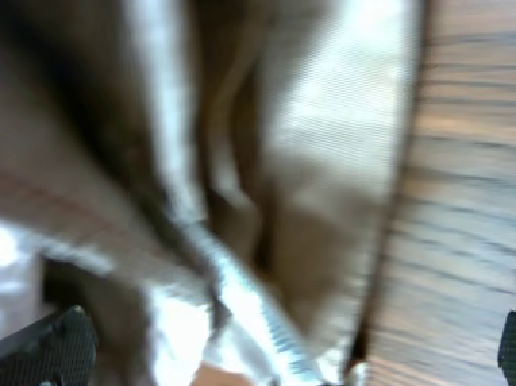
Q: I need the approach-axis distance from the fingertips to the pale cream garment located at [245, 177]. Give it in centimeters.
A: About 4.2 centimeters
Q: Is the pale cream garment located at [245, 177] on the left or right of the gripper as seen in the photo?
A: Left
